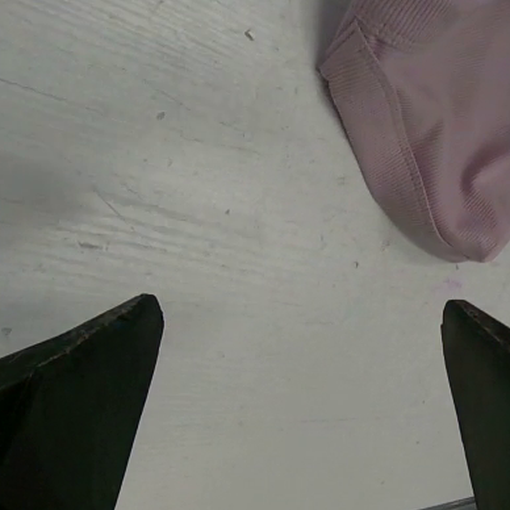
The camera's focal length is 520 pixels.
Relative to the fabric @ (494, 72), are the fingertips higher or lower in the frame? Lower
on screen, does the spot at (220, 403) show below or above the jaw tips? Below
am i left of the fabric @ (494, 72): Yes
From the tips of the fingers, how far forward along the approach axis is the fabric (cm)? Roughly 15.5 cm
